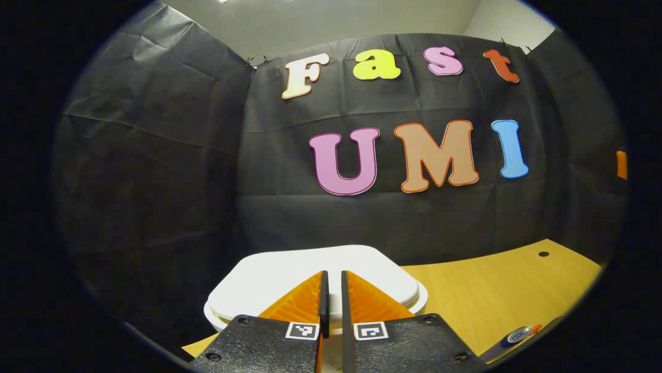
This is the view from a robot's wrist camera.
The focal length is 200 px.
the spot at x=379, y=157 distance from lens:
74.6 centimetres.
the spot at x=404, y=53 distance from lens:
68.7 centimetres.
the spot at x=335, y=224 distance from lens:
80.8 centimetres.
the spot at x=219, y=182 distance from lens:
76.7 centimetres.
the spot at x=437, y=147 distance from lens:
65.9 centimetres.
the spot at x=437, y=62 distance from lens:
62.2 centimetres.
